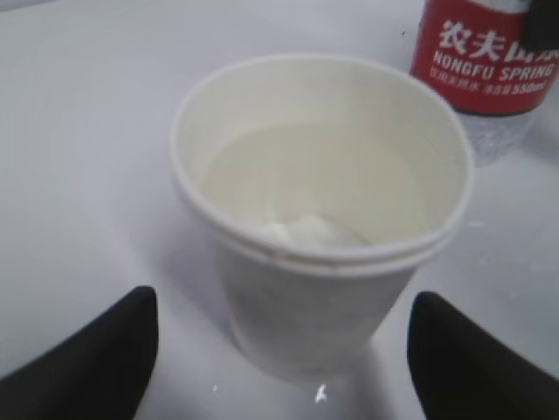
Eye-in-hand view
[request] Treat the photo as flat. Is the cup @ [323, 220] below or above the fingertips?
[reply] The cup @ [323, 220] appears above the fingertips in the photo.
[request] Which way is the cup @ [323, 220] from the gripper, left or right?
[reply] Right, no doubt.
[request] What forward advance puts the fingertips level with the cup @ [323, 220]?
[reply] Approx. 5.9 centimeters.
